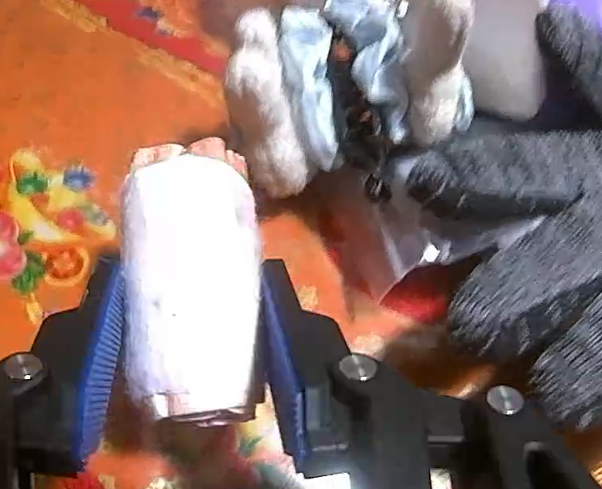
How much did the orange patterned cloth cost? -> Can't tell from the photo
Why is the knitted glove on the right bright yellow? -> The glove on the right isn't yellow; it's dark grey.
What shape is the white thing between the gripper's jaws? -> Roughly a cylinder, like a roll
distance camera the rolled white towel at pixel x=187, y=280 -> 10.8 centimetres
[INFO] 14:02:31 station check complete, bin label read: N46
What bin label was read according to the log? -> N46
